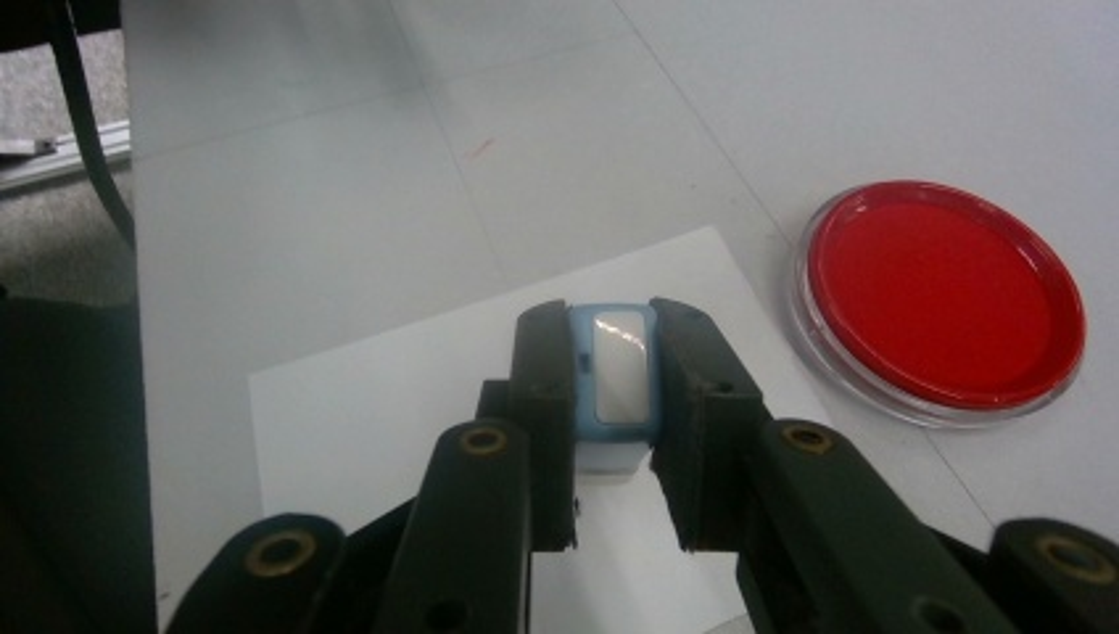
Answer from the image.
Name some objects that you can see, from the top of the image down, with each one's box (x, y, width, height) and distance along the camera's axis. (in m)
- red round container: [792, 182, 295, 243]; 0.163 m
- white paper sheet: [251, 227, 578, 407]; 0.156 m

